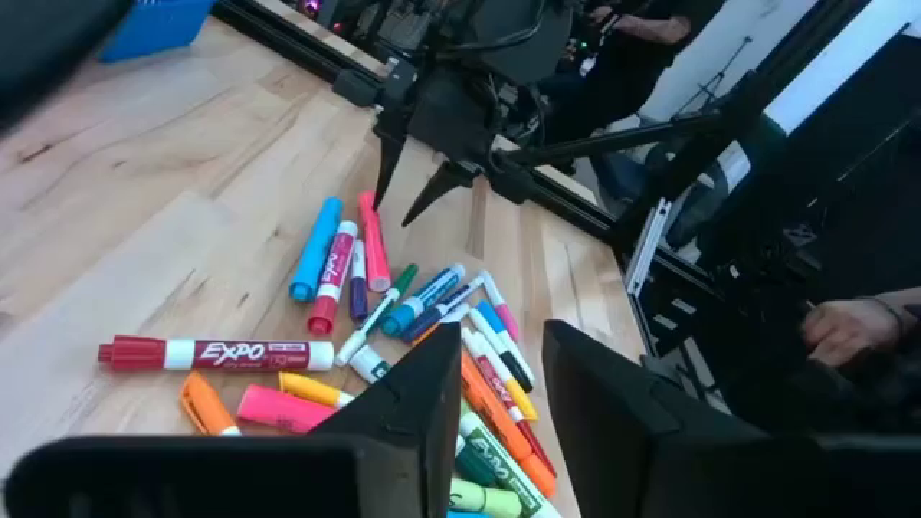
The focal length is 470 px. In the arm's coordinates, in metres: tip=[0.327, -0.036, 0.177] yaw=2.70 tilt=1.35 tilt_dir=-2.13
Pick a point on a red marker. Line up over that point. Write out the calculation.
Red marker: at (135, 353)
Going straight down, the gripper lands: below the picture
Error right in the picture ≈ -0.114 m
Error up in the picture ≈ 0.091 m
Picture right, in the arm's axes = (cos(yaw), sin(yaw)) = (cos(2.70), sin(2.70)) = (-0.904, 0.427)
Picture up, in the arm's axes = (-sin(yaw), cos(yaw)) = (-0.427, -0.904)
Move = error right × picture right + error up × picture up = -0.114 × (-0.904, 0.427) + 0.091 × (-0.427, -0.904) = (0.064, -0.131) m
Goal = tip + move = (0.327, -0.036) + (0.064, -0.131) = (0.391, -0.167) m
Length of the move = √(0.064² + (-0.131)²) = 0.146 m
Lined up already (within 0.02 m)? 0.146 ≥ 0.02, so no
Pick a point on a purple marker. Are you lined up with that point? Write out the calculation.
Purple marker: at (360, 282)
Going straight down, the gripper lands: below the picture
Error right in the picture ≈ -0.015 m
Error up in the picture ≈ 0.211 m
Picture right, in the arm's axes = (cos(yaw), sin(yaw)) = (cos(2.70), sin(2.70)) = (-0.904, 0.427)
Picture up, in the arm's axes = (-sin(yaw), cos(yaw)) = (-0.427, -0.904)
Move = error right × picture right + error up × picture up = -0.015 × (-0.904, 0.427) + 0.211 × (-0.427, -0.904) = (-0.077, -0.197) m
Goal = tip + move = (0.327, -0.036) + (-0.077, -0.197) = (0.250, -0.233) m
Length of the move = √((-0.077)² + (-0.197)²) = 0.212 m
Lined up (within 0.02 m)? 0.212 ≥ 0.02, so no
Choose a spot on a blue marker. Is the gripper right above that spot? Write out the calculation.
Blue marker: at (302, 288)
Going straight down, the gripper lands: below the picture
Error right in the picture ≈ -0.052 m
Error up in the picture ≈ 0.178 m
Picture right, in the arm's axes = (cos(yaw), sin(yaw)) = (cos(2.70), sin(2.70)) = (-0.904, 0.427)
Picture up, in the arm's axes = (-sin(yaw), cos(yaw)) = (-0.427, -0.904)
Move = error right × picture right + error up × picture up = -0.052 × (-0.904, 0.427) + 0.178 × (-0.427, -0.904) = (-0.029, -0.183) m
Goal = tip + move = (0.327, -0.036) + (-0.029, -0.183) = (0.298, -0.219) m
Length of the move = √((-0.029)² + (-0.183)²) = 0.185 m
Lined up (within 0.02 m)? 0.185 ≥ 0.02, so no
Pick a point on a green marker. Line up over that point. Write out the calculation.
Green marker: at (475, 432)
Going straight down, the gripper lands: below the picture
Error right in the picture ≈ 0.091 m
Error up in the picture ≈ 0.119 m
Picture right, in the arm's axes = (cos(yaw), sin(yaw)) = (cos(2.70), sin(2.70)) = (-0.904, 0.427)
Picture up, in the arm's axes = (-sin(yaw), cos(yaw)) = (-0.427, -0.904)
Move = error right × picture right + error up × picture up = 0.091 × (-0.904, 0.427) + 0.119 × (-0.427, -0.904) = (-0.133, -0.069) m
Goal = tip + move = (0.327, -0.036) + (-0.133, -0.069) = (0.194, -0.105) m
Length of the move = √((-0.133)² + (-0.069)²) = 0.150 m
Lined up already (within 0.02 m)? 0.150 ≥ 0.02, so no
